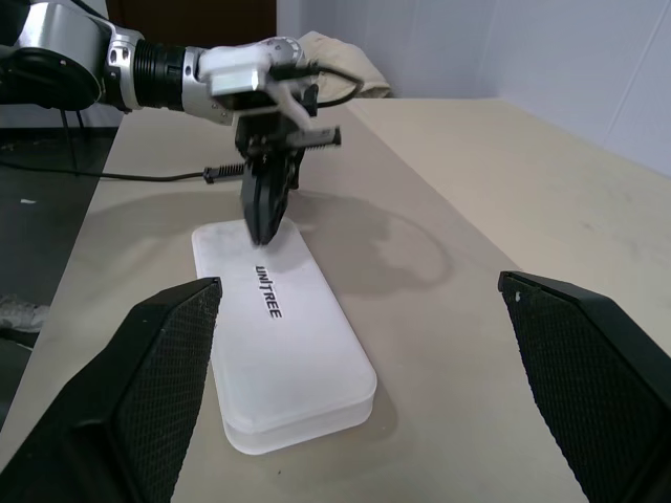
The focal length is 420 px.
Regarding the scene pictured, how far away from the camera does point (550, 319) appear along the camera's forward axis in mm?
81

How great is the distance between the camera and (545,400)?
8.2 centimetres

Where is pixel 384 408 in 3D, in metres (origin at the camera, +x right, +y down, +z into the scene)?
(0.033, 0.094, 0.246)

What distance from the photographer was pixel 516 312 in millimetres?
96

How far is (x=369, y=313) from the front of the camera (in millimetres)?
316

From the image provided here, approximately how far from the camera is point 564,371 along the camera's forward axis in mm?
76

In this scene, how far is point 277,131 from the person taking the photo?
1.033ft

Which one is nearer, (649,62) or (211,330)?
(211,330)

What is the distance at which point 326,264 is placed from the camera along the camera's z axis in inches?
14.46

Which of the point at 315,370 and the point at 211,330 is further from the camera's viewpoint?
the point at 315,370

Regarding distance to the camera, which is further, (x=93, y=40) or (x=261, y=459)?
(x=93, y=40)

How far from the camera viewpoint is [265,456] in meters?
0.217

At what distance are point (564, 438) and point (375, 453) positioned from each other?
6.54 inches

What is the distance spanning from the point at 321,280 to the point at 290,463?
0.433ft

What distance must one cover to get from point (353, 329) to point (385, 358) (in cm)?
3.4

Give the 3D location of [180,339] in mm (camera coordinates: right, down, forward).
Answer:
(-27, 16, 76)

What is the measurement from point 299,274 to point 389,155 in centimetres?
34.2

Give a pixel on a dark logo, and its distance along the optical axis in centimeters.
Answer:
[269,294], 29.3 centimeters
